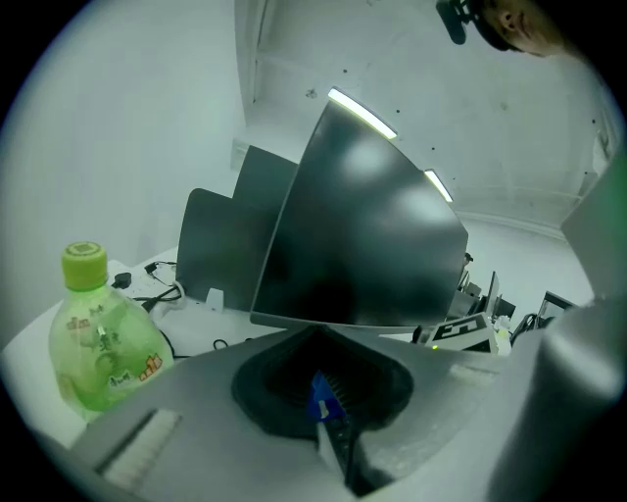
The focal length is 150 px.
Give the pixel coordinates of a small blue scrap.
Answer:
(321, 398)

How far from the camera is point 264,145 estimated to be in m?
2.52

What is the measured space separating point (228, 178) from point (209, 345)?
10.832ft

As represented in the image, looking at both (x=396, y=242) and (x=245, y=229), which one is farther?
(x=245, y=229)

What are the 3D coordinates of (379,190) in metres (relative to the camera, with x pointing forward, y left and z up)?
(0.204, -0.097, 0.092)

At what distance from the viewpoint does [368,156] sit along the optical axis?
190 mm

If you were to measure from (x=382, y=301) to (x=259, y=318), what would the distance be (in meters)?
0.20

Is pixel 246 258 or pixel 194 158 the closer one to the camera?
pixel 246 258

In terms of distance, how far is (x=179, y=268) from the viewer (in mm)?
253

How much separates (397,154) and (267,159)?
0.38m

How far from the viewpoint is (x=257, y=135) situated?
242.1cm

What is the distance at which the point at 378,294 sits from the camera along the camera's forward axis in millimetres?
235

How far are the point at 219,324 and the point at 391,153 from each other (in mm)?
467

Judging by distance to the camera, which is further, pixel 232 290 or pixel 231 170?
pixel 231 170

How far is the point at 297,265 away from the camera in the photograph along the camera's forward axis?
0.581 ft

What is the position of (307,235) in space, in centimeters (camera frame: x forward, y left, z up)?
(17.6, 1.0, 1.9)

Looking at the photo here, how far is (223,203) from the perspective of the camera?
0.26 metres

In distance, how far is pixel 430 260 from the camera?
0.28m
